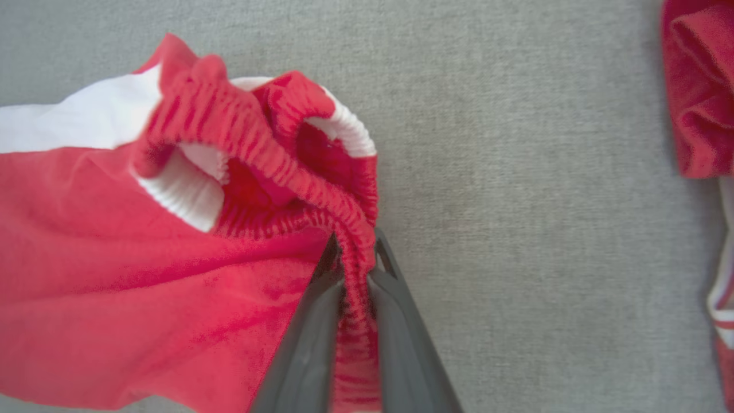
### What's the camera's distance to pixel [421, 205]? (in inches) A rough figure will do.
I'd estimate 4 in.

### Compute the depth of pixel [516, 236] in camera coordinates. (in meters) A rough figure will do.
Close to 0.11 m.

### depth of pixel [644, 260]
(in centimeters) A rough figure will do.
Roughly 10 cm.

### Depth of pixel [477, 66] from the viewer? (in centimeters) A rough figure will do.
Roughly 11 cm from the viewpoint.

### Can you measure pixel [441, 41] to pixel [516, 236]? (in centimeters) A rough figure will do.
I'd say 9 cm.

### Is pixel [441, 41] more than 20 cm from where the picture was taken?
nope

